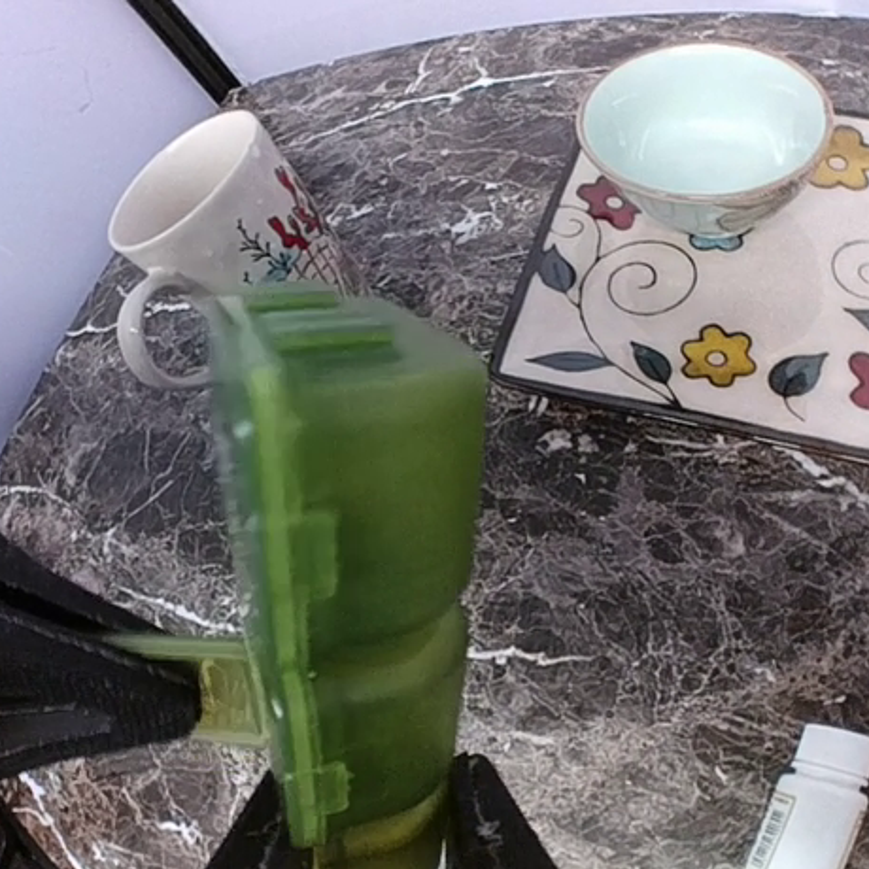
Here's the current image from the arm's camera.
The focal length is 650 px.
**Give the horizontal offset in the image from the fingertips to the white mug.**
That's 2.8 in to the left.

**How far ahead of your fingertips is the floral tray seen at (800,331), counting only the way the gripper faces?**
About 6.9 in.

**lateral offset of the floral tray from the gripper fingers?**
Maybe 7.2 in to the right.

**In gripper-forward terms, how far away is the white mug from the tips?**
Around 8.5 in forward.

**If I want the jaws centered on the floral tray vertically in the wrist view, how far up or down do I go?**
That's 1.3 in up, gripper frame.

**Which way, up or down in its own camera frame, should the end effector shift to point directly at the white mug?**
Go up.

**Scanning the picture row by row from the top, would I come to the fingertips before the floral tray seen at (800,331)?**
No.

